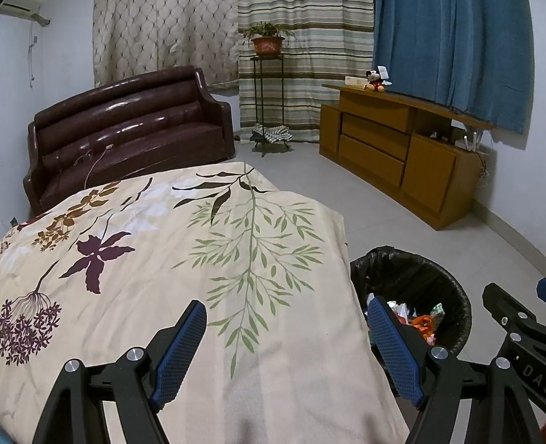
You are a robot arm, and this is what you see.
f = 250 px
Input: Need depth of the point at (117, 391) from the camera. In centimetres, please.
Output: about 4.9 cm
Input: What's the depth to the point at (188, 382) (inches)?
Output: about 6.2 in
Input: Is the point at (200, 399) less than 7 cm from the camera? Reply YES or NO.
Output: NO
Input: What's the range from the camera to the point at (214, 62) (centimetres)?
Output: about 221.4 cm
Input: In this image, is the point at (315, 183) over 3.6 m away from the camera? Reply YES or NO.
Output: NO
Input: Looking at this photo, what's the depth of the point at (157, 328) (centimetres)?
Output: about 20.0 cm
